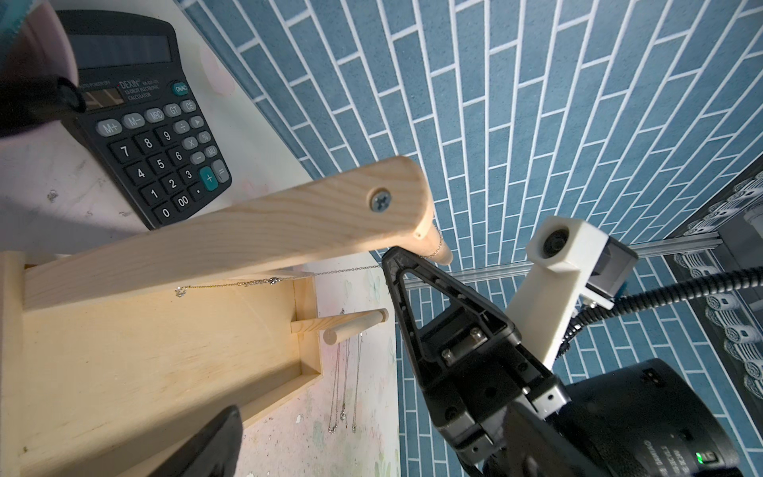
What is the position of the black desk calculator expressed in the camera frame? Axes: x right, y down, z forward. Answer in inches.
[-7.7, -4.0, 8.9]
